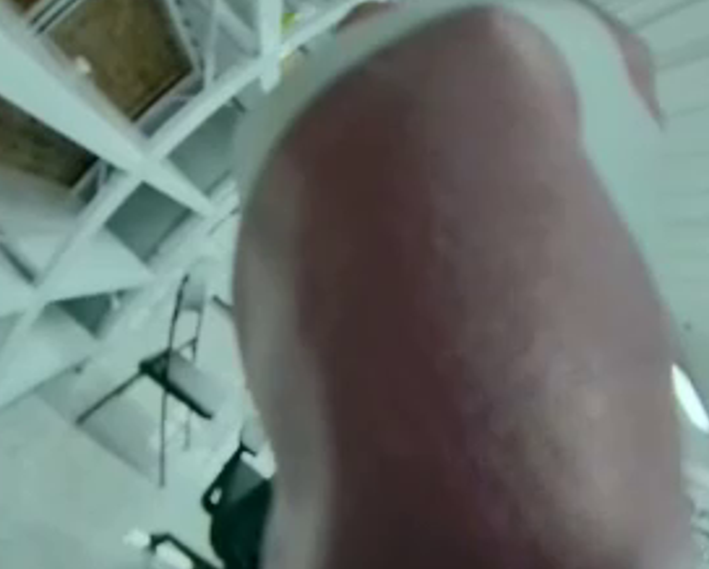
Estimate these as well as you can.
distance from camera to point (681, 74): 1294 millimetres.
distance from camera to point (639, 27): 1334 millimetres.
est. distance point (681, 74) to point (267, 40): 1700 millimetres.
